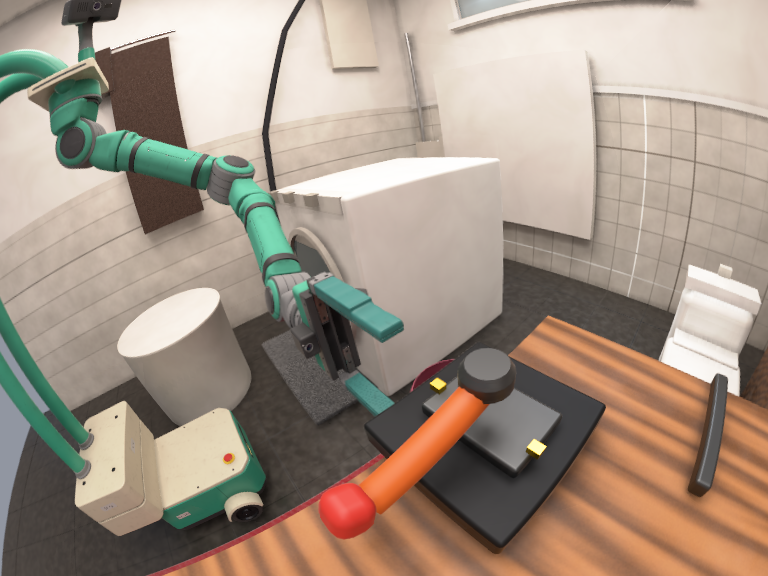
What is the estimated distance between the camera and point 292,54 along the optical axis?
1.663 metres

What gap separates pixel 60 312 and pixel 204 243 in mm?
1138

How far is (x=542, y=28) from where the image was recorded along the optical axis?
1.236 m

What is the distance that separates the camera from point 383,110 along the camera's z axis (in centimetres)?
223.1

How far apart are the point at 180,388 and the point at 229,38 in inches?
80.86

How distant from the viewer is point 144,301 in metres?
1.591

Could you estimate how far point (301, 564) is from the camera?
14.9 centimetres

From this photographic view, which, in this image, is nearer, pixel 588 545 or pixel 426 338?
pixel 588 545

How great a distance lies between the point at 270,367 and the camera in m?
1.601

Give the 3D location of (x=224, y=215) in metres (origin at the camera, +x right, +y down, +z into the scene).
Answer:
(-1.020, -0.464, 1.787)

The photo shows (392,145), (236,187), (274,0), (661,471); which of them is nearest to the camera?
(661,471)

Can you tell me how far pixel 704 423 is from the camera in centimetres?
15.2

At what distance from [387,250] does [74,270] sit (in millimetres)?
1903

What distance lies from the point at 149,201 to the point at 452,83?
83.69 inches

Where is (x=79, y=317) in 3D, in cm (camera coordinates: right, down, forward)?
(-193.3, 18.7, 130.8)

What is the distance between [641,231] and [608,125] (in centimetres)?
63.3

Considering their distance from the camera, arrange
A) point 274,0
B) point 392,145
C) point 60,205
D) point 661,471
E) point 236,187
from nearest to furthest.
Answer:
point 661,471 < point 236,187 < point 60,205 < point 274,0 < point 392,145

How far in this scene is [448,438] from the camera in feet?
0.509

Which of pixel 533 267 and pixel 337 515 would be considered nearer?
pixel 337 515

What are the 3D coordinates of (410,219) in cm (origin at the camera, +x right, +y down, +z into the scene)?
(9.3, -24.1, 107.9)

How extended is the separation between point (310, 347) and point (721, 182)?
194.4 cm

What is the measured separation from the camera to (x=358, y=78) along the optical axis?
6.597 ft

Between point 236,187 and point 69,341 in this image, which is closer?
point 236,187
